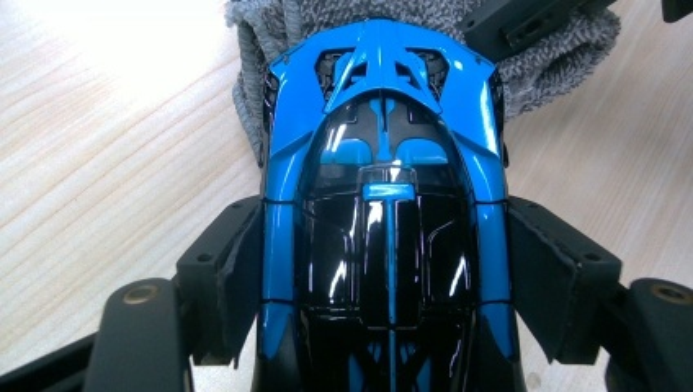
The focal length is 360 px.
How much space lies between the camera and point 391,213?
0.08 meters

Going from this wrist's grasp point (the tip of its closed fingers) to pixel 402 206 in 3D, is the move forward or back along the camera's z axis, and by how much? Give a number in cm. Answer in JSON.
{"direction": "back", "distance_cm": 3.4}

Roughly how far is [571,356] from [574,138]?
0.572 ft

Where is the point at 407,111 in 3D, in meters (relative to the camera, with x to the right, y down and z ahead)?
(0.015, -0.021, 0.087)

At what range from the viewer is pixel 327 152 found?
0.08 m

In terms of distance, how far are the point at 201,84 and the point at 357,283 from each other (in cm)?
16.5

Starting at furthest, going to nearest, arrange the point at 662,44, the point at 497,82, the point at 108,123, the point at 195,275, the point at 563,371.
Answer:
1. the point at 662,44
2. the point at 108,123
3. the point at 563,371
4. the point at 497,82
5. the point at 195,275

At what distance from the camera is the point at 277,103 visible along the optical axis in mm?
88

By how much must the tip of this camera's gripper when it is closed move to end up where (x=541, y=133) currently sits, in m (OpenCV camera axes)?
(0.103, -0.044, 0.090)

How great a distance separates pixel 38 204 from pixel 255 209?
0.14 meters

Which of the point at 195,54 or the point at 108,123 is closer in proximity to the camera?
the point at 108,123

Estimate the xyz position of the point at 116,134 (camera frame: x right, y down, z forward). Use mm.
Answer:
(-117, -31, 180)

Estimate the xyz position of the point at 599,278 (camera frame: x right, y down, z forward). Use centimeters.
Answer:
(4.5, 1.5, 6.2)

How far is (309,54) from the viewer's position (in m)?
0.09

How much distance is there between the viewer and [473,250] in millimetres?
82

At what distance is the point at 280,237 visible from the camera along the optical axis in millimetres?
83

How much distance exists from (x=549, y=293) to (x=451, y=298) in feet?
0.06

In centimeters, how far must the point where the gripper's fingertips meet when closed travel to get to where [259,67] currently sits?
8.3

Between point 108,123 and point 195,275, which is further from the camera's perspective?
point 108,123

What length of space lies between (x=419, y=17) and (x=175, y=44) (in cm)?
14.6

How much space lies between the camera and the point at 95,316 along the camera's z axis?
147mm

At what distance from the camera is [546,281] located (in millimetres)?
71

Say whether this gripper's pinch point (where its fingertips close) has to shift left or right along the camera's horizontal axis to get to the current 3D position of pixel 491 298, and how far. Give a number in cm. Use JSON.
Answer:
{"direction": "right", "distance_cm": 2.3}

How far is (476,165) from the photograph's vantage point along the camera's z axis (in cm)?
8.5

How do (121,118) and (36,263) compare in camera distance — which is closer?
(36,263)

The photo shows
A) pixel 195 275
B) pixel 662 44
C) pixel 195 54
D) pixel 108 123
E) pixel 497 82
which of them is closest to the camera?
pixel 195 275
